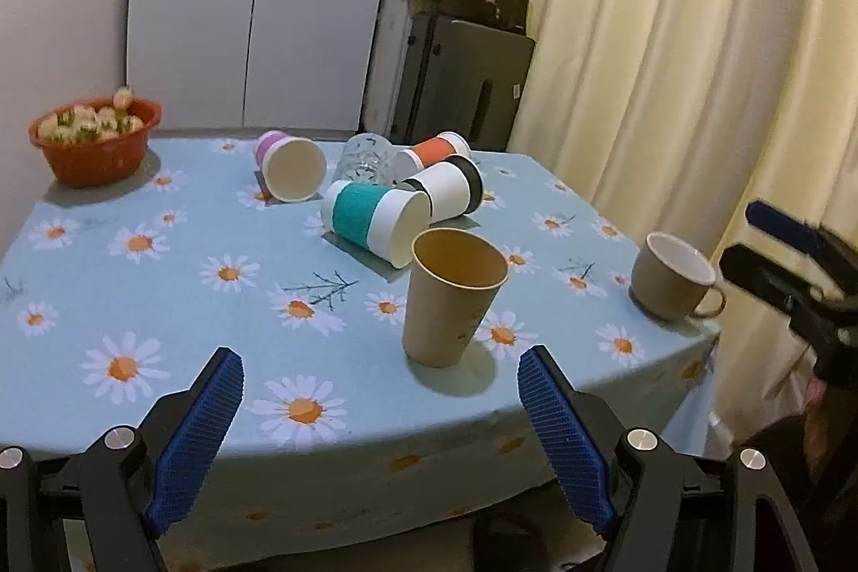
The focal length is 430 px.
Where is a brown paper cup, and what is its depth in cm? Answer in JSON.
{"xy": [452, 297], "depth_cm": 26.6}
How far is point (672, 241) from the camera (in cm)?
43.3
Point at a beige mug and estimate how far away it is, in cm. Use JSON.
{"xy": [673, 274], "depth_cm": 37.1}
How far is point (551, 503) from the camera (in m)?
0.61
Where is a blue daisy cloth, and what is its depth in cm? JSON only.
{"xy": [189, 264], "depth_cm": 35.9}
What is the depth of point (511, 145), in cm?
146.9
